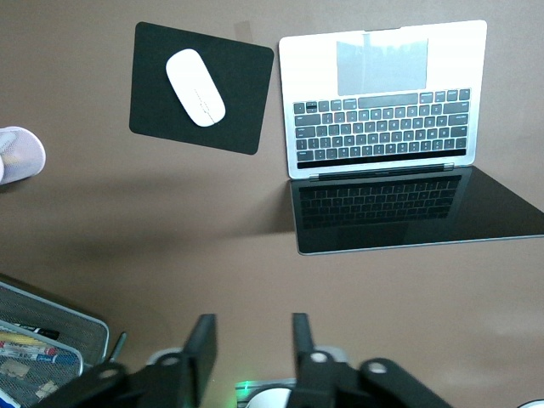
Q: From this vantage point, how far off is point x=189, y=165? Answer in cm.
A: About 53.6 cm.
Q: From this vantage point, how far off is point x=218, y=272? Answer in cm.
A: About 59.3 cm.
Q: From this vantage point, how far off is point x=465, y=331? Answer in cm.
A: About 63.3 cm.
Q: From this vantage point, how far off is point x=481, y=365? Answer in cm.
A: About 65.6 cm.
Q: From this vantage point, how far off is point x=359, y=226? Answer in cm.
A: About 40.2 cm.
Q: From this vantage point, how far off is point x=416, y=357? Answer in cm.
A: About 65.0 cm.
